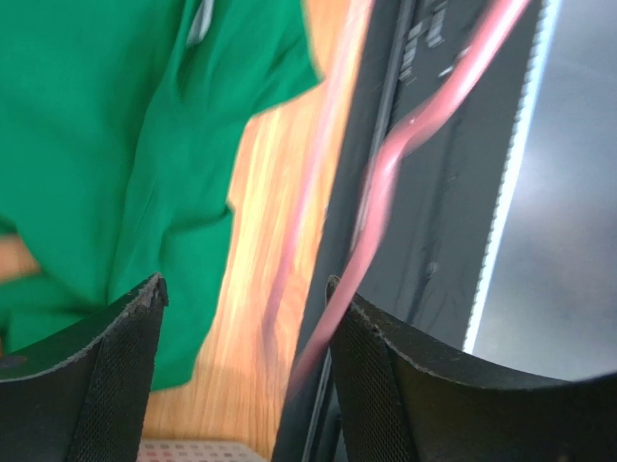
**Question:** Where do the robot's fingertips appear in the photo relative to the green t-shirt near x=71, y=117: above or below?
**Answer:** below

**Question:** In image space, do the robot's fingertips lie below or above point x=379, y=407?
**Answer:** above

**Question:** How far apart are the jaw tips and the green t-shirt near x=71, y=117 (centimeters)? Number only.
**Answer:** 16.2

